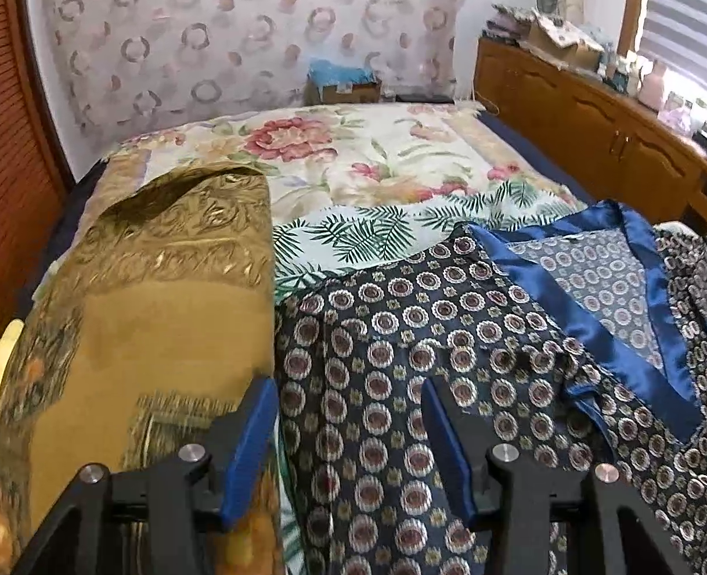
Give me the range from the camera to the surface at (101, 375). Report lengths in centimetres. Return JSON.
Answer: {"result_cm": 12}
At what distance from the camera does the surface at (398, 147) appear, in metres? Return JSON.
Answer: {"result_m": 0.95}
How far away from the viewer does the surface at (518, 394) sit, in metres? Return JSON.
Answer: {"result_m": 0.17}
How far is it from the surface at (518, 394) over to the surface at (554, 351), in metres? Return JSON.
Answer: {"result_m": 0.04}
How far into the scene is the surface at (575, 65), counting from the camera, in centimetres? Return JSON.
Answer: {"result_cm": 117}
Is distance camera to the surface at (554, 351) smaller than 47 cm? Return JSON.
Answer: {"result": true}
